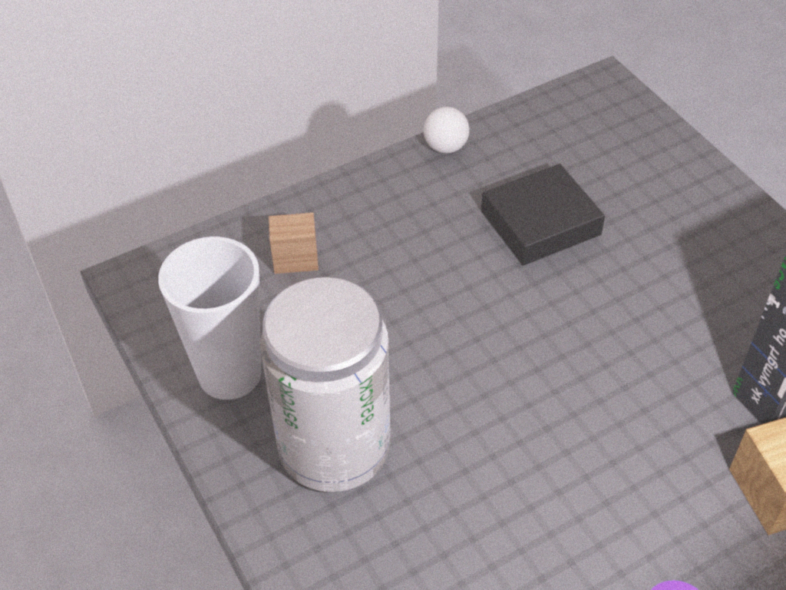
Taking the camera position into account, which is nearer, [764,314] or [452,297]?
[764,314]

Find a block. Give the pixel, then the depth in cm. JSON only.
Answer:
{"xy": [293, 243], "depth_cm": 87.4}

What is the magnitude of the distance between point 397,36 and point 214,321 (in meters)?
0.734

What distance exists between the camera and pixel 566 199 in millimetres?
915

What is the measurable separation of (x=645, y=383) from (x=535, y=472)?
4.54 inches

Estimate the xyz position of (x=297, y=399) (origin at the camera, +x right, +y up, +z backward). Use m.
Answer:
(-0.059, -0.064, -0.684)

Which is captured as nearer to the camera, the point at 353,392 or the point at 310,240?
the point at 353,392

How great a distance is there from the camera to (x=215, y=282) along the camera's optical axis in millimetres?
796

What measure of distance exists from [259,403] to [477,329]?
176 mm

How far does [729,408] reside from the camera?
812 mm

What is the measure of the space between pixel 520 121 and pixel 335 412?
16.64 inches

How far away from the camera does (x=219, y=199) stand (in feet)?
4.630

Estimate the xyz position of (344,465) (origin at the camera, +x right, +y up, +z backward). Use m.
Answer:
(-0.032, -0.113, -0.740)

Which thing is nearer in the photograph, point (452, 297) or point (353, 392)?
point (353, 392)

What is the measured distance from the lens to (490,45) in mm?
2100

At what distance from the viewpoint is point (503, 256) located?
0.908 metres

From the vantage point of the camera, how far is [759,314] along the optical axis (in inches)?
34.14

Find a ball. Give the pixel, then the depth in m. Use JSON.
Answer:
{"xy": [446, 130], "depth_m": 0.957}

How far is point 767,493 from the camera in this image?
733mm
